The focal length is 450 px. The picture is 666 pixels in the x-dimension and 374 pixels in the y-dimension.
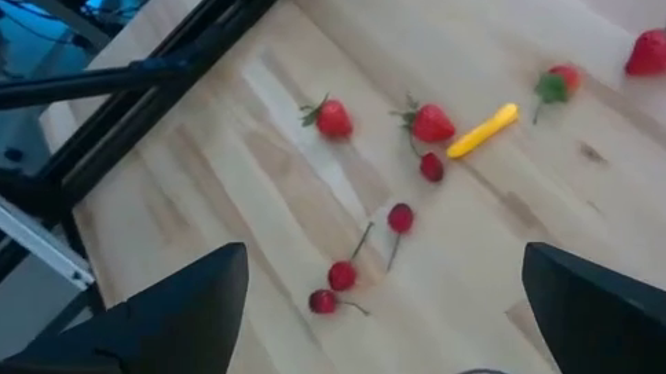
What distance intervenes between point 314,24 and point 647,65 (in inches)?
12.54

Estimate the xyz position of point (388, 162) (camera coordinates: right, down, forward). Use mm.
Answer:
(50, -21, 398)

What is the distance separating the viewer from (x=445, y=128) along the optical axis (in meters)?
0.367

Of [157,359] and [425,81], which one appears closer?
[157,359]

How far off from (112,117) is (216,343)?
55.4 centimetres

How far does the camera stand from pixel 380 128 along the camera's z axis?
0.412 meters

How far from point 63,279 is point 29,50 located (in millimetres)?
1605

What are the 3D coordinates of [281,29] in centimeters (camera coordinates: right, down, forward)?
(-5.8, -17.8, 51.0)

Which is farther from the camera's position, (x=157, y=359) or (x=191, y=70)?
(x=191, y=70)

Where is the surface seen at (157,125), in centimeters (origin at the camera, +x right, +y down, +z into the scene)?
(-21.2, -7.4, 55.4)

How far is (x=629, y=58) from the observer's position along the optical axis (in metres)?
0.323

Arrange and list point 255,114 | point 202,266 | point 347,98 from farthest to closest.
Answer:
point 255,114 → point 347,98 → point 202,266

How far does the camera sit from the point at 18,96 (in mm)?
443

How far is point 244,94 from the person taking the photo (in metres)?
0.503

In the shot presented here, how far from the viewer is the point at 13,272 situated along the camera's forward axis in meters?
0.590

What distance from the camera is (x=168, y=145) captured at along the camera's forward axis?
534 millimetres

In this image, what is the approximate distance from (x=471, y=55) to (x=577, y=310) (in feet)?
1.142

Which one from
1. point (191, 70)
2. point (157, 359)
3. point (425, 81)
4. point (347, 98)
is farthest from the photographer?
point (191, 70)

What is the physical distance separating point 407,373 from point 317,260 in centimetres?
12.1

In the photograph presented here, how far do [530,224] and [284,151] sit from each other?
24.1 cm

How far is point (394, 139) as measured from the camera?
0.403 meters

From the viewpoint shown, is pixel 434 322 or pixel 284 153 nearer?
pixel 434 322

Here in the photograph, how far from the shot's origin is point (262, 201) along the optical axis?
447 mm
